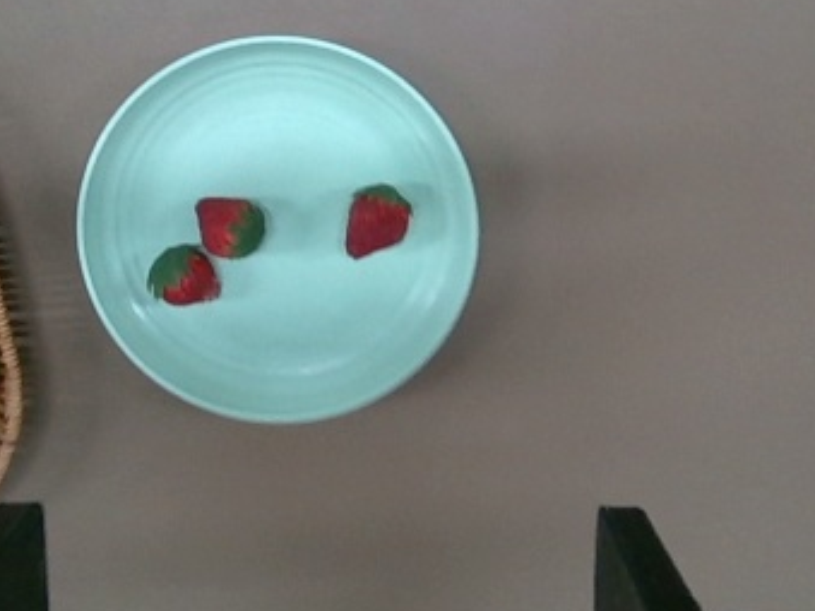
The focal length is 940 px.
distance left right from fingers to the plate at (292, 102)?
0.036 m left.
